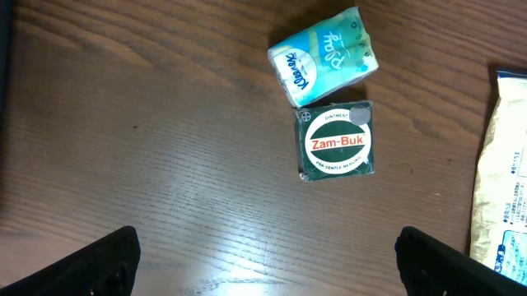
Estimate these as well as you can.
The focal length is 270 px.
width of the teal tissue pack at (323, 58)? Use millimetres. Answer in a sentence.
Answer: My estimate is 50 millimeters.
So how far away from us is the green Zam-Buk box at (333, 130) in this picture? Use millimetres. Tell me briefly.
Answer: Maybe 222 millimeters.
what is distance between the teal tissue pack at (323, 58) and the green Zam-Buk box at (333, 130)
Use millimetres. Tell me briefly.
Answer: Best guess: 58 millimeters.
The teal tissue pack at (323, 58) — depth? Use millimetres. Tell me briefly.
Answer: Approximately 202 millimeters.
how long the teal tissue pack at (323, 58) in real life
Use millimetres. Tell me briefly.
Answer: Probably 76 millimeters.
Before I do anything, I need to know how wide the green Zam-Buk box at (333, 130) is. Use millimetres. Tell me briefly.
Answer: Approximately 63 millimeters.
